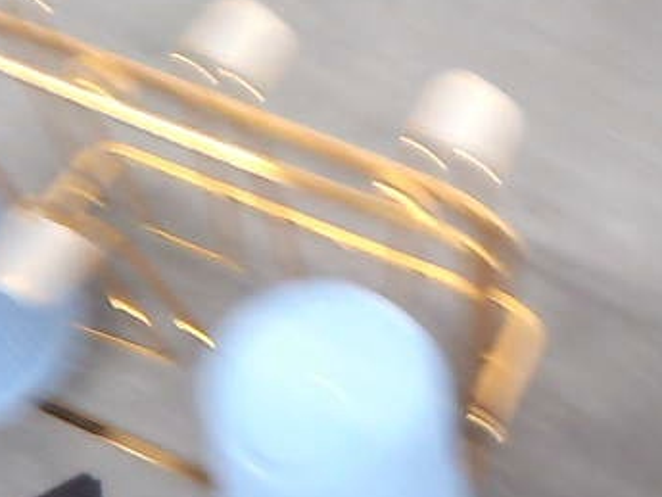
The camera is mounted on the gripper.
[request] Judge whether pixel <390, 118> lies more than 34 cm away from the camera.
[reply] Yep.
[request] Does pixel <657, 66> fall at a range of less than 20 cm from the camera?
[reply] Nope.
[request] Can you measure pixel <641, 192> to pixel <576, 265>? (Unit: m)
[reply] That's roughly 0.051 m.
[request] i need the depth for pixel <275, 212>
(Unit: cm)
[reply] The depth is 41.6 cm.
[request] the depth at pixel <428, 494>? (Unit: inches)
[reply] Roughly 9.3 in from the viewpoint.
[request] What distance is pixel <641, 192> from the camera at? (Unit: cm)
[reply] That's 39.9 cm.
